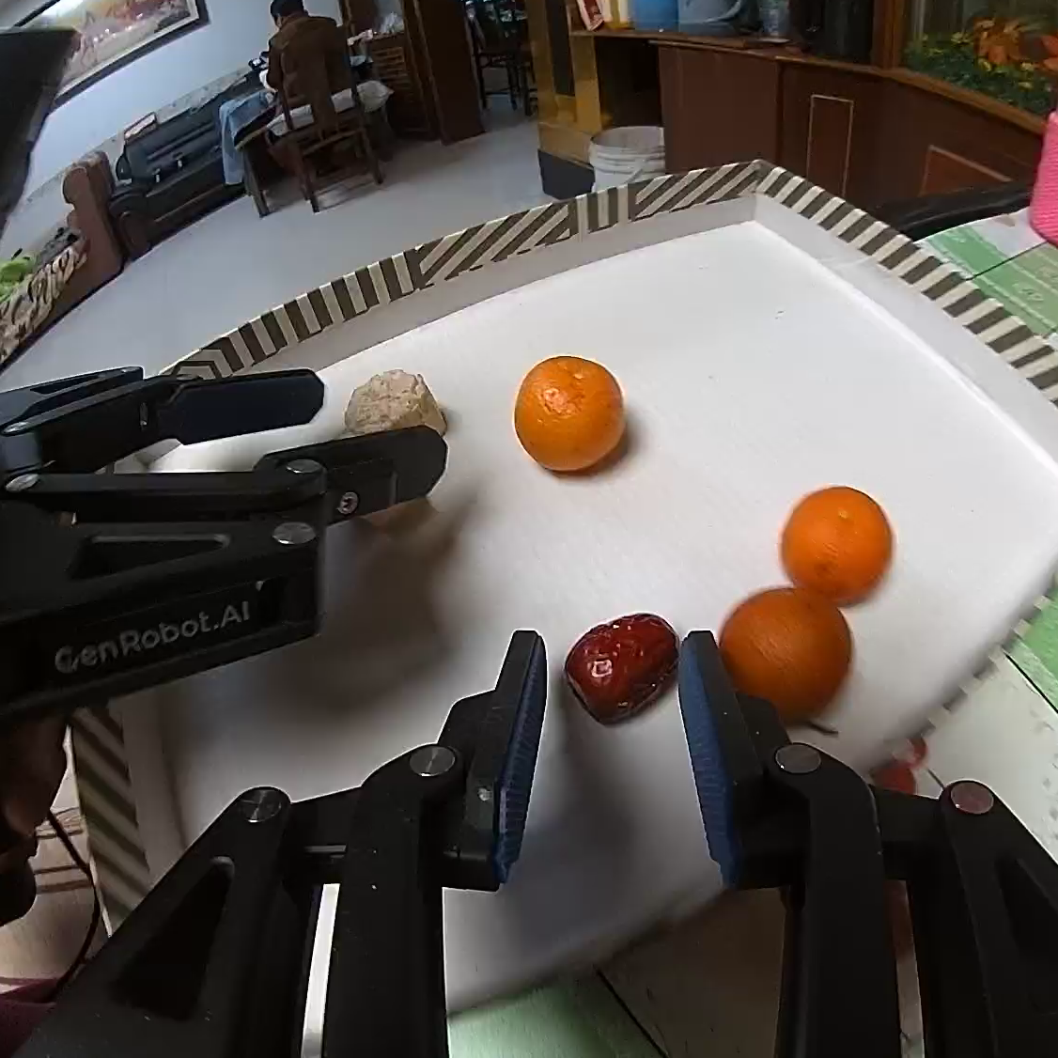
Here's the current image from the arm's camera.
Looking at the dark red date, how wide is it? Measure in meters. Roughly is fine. 0.03
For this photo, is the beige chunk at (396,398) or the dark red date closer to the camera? dark red date
